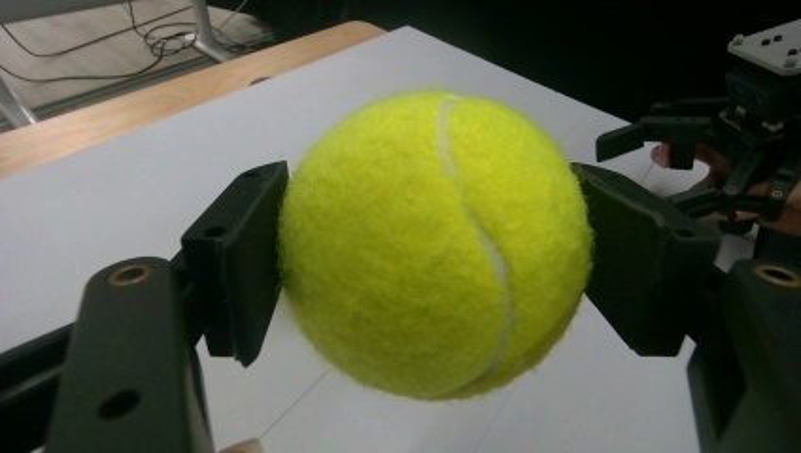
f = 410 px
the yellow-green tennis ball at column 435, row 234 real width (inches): 2.7
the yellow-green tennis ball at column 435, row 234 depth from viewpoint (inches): 2.9
